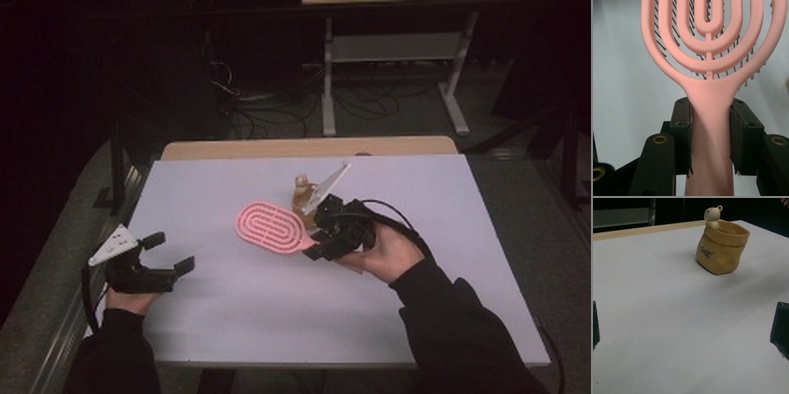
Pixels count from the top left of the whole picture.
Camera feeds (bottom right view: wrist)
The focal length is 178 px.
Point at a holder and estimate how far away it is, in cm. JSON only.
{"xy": [721, 248], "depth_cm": 29.9}
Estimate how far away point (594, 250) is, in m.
0.348
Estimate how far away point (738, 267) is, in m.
0.366
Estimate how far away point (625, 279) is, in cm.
28.8
